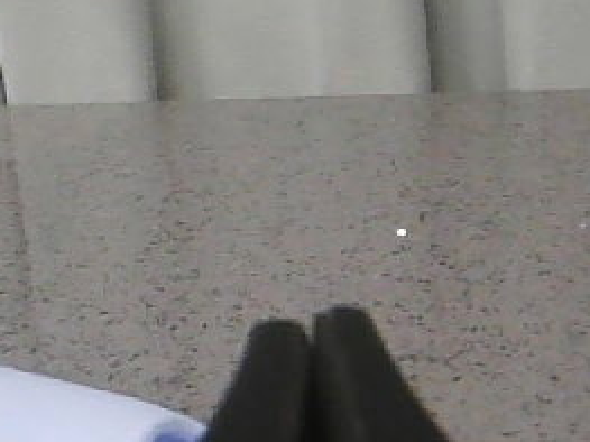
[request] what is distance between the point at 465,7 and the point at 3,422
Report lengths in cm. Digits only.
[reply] 43.9
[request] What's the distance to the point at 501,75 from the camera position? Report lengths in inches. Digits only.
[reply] 25.0
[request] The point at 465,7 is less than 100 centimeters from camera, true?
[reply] yes
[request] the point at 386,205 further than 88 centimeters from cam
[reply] no
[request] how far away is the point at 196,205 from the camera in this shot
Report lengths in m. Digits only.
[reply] 0.495
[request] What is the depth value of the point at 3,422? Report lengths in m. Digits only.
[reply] 0.251
